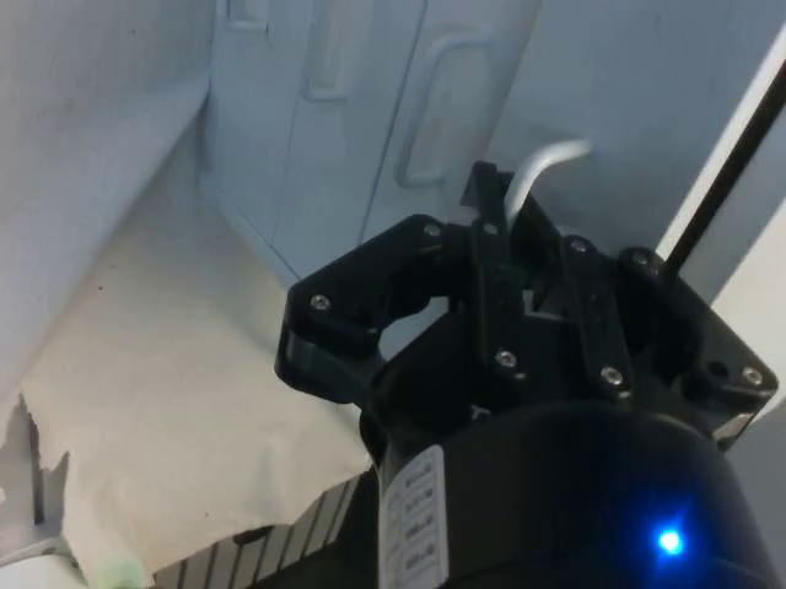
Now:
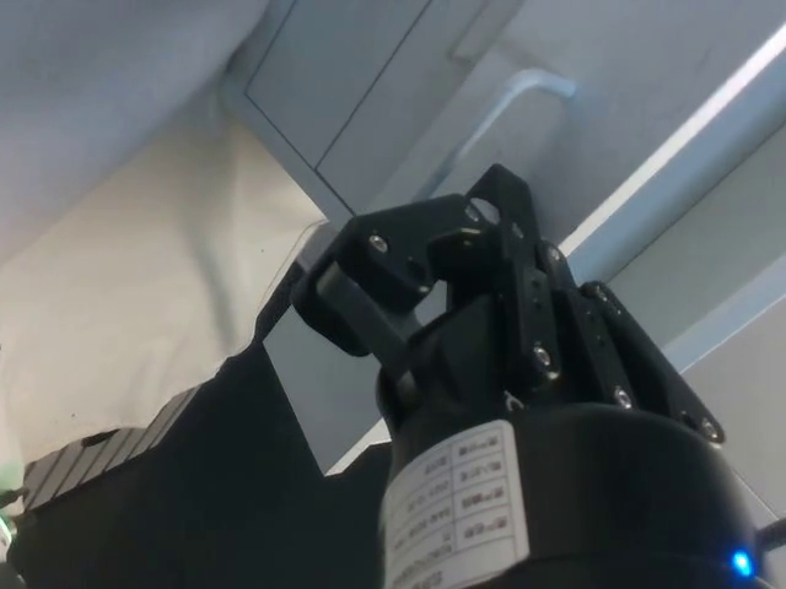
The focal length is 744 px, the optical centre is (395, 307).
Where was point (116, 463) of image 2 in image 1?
[290, 560]
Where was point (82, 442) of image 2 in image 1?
[235, 540]
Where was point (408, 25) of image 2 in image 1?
[296, 75]
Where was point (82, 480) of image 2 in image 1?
[256, 578]
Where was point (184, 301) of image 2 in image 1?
[279, 394]
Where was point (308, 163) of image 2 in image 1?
[266, 240]
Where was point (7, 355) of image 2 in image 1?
[84, 461]
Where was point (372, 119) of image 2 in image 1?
[296, 182]
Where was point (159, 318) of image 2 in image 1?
[257, 413]
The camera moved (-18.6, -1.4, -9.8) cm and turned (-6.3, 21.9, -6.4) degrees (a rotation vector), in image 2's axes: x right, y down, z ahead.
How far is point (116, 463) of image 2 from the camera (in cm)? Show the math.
Same point in image 1: (290, 560)
Lens distortion: small
With the camera's turn undone = (290, 560) rotated by (6.3, -21.9, 6.4) degrees = (-52, 469)
Shift in x = -52 - 116 = -168 px
Pixels from centre = -52 - 395 = -447 px
Depth = (focal length * move right - pixels from centre * move ahead) / shift = (744 * (-18.6) - (-447) * (-9.8)) / (-168) = (-13838.4 - 4380.6) / (-168) = -18219 / (-168) = 108.4 cm
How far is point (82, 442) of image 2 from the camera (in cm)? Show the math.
Same point in image 1: (235, 540)
Lens distortion: small
With the camera's turn undone = (235, 540) rotated by (6.3, -21.9, 6.4) degrees = (-123, 446)
Shift in x = -123 - 82 = -205 px
Pixels from centre = -123 - 395 = -518 px
Depth = (focal length * move right - pixels from centre * move ahead) / shift = (744 * (-18.6) - (-518) * (-9.8)) / (-205) = (-13838.4 - 5076.4) / (-205) = -18914.8 / (-205) = 92.3 cm
